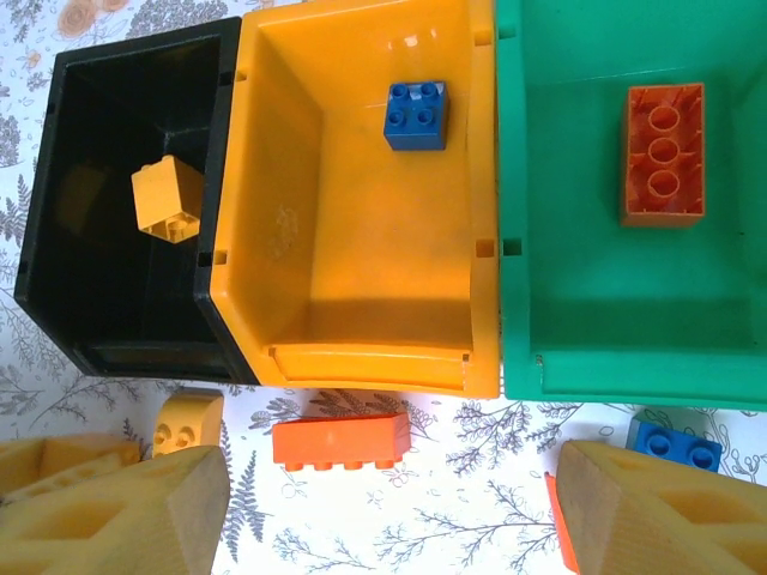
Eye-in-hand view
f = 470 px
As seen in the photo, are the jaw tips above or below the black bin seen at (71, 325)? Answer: below
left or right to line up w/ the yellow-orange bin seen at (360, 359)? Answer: left
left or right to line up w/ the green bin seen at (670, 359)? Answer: right
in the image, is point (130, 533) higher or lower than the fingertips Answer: lower
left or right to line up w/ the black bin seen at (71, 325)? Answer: left
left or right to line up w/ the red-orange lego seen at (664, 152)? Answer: right
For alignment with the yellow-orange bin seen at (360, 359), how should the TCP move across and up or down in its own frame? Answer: left by 1.3 cm, then down by 4.9 cm
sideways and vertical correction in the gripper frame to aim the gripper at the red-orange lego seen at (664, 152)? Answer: right by 13.0 cm, then up by 3.7 cm
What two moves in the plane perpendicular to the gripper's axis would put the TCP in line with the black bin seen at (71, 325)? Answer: left by 17.5 cm, then down by 5.6 cm
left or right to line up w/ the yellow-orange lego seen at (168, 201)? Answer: left
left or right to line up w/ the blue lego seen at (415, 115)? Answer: right
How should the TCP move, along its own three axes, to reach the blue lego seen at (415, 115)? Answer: right by 1.5 cm, then up by 4.9 cm, then forward by 19.5 cm
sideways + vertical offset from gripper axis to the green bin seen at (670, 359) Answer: right by 10.9 cm, then down by 3.0 cm
